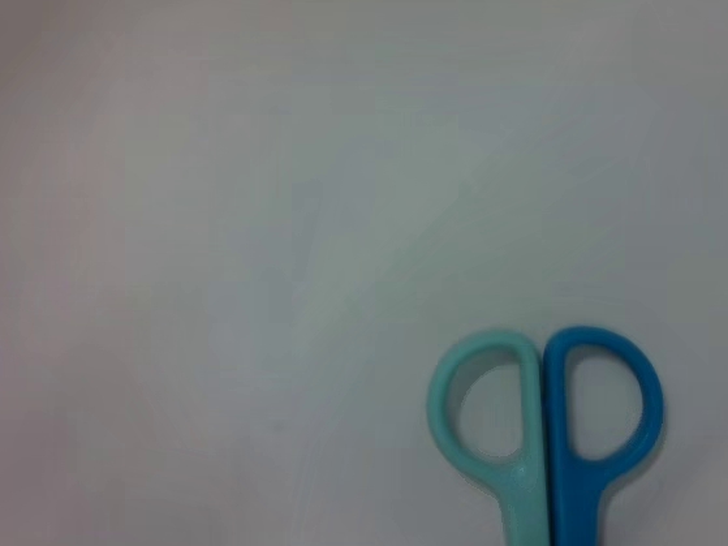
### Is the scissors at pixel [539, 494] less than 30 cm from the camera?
Yes.

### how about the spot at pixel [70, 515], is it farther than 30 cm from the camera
No.

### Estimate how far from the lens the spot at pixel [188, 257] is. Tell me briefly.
Relative to the camera, the spot at pixel [188, 257] sits at a depth of 20.0 cm.

